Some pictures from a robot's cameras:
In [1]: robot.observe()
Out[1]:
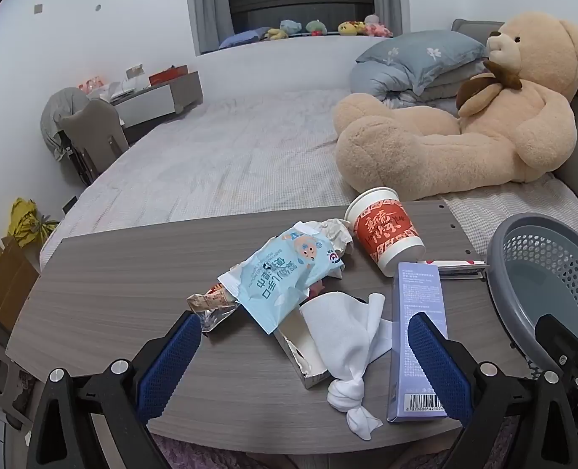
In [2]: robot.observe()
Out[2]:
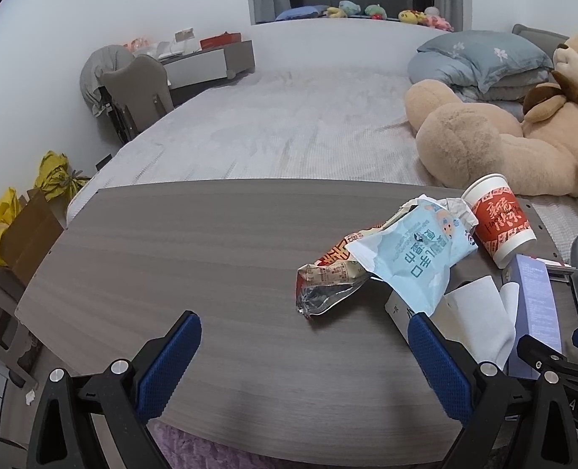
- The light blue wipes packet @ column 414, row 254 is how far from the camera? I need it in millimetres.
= 154
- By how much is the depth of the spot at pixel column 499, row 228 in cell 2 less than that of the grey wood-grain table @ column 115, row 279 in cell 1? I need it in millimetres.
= 134
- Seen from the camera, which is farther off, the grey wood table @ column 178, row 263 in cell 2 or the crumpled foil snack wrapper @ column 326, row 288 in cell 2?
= grey wood table
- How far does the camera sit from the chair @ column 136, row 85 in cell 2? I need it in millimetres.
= 1061
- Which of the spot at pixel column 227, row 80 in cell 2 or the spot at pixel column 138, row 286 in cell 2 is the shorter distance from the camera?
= spot at pixel column 138, row 286 in cell 2
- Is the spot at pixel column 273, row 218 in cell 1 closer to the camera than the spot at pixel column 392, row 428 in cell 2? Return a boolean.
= False
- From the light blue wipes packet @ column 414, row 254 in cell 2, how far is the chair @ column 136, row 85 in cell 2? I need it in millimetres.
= 1542
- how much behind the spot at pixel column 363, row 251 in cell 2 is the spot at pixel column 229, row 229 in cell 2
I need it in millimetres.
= 113
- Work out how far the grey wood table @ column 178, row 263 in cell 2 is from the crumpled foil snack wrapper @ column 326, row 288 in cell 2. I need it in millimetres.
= 164
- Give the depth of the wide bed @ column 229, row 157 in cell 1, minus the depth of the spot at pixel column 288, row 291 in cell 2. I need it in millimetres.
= 578
